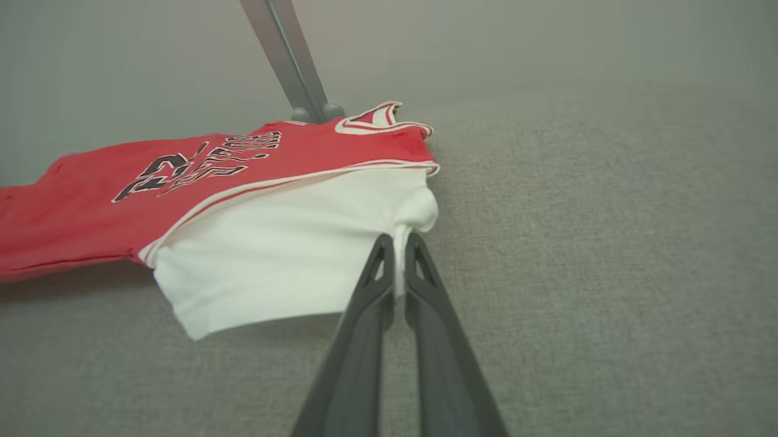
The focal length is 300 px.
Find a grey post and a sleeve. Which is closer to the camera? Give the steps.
Grey post: at (285, 54), depth ≈ 50.9 cm
Sleeve: at (285, 261), depth ≈ 13.4 cm
Comparison: 13.4 < 50.9
Answer: sleeve
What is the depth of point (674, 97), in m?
0.258
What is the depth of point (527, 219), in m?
0.189
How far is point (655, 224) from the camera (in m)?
0.174
